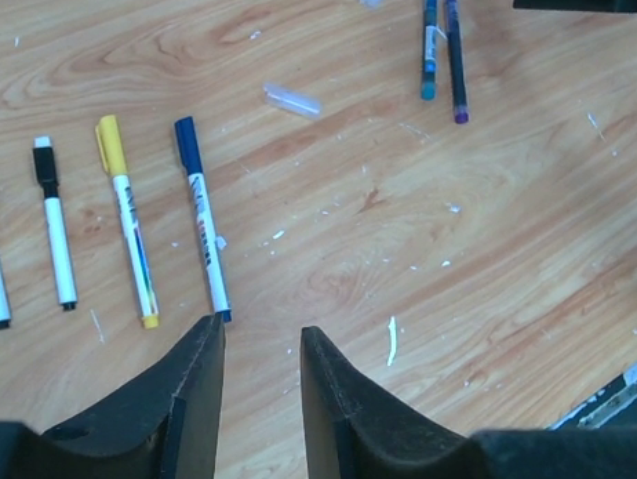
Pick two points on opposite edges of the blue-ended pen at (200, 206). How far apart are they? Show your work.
Physical size ≈ 13.6 cm
Edge pixels: (182, 119), (224, 320)
Size in the image = √((224 - 182)² + (320 - 119)²) = 205 px
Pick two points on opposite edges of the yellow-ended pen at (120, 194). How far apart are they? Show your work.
Physical size ≈ 13.9 cm
Edge pixels: (104, 118), (150, 327)
Size in the image = √((150 - 104)² + (327 - 118)²) = 214 px
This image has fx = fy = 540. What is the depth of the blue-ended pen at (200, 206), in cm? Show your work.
Distance from the camera = focal length · physical size / size in the image = 540 · 13.6 / 205 = 35.8 cm
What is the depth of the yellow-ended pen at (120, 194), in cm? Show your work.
Distance from the camera = focal length · physical size / size in the image = 540 · 13.9 / 214 = 35.1 cm
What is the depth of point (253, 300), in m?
0.357
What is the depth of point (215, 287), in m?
0.345
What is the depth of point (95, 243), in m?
0.344
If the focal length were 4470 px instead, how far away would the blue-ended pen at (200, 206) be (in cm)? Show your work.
Distance from the camera = focal length · physical size / size in the image = 4470 · 13.6 / 205 = 296.5 cm
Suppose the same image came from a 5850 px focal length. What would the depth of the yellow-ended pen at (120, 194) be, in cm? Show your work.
Distance from the camera = focal length · physical size / size in the image = 5850 · 13.9 / 214 = 380.0 cm
